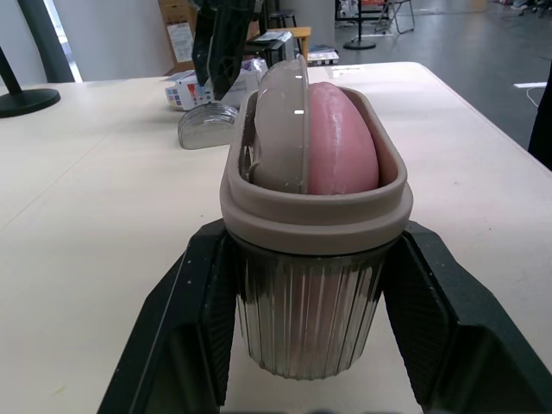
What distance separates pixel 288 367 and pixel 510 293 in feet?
0.414

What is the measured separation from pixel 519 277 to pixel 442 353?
141mm

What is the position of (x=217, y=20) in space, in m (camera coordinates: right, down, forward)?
(-0.048, -0.150, 0.270)

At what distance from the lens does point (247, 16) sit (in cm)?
27.0

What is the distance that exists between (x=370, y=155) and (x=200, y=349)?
0.053 m

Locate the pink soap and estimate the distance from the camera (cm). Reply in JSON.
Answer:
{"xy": [341, 137], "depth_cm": 7.4}

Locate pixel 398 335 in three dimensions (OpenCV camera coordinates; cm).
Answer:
(2.8, 3.0, 7.9)

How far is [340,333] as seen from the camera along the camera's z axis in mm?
87

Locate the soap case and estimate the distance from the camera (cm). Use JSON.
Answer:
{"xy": [315, 216], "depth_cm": 6.5}

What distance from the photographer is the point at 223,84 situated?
12.18 inches

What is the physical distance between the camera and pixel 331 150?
7.2 centimetres

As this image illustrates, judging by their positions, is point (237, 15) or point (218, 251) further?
point (237, 15)

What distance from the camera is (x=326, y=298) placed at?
7.7 centimetres

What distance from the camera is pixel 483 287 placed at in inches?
2.44

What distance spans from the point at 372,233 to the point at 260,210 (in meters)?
0.022

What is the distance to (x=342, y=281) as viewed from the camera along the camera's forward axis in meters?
0.074

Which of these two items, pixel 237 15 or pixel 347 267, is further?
pixel 237 15

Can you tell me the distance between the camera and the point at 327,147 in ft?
0.237
